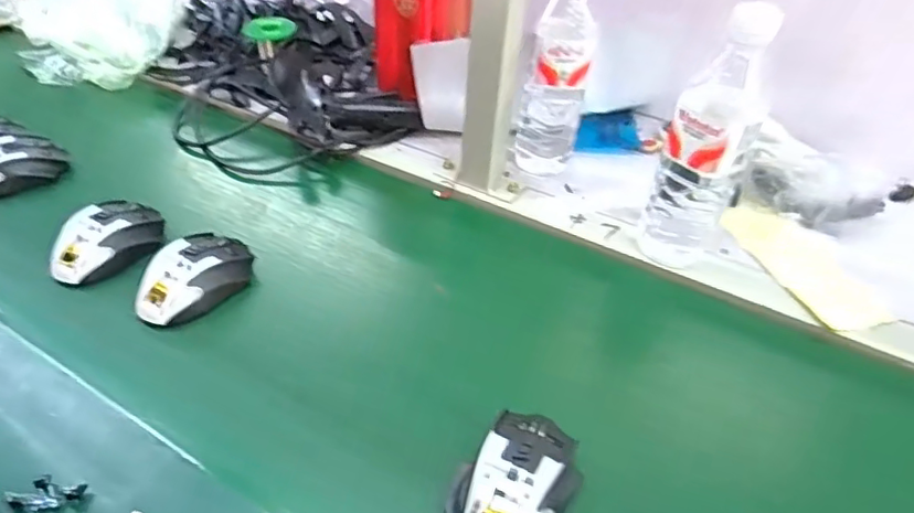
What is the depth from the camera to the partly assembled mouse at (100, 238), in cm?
61.6
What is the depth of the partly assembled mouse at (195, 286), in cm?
58.1
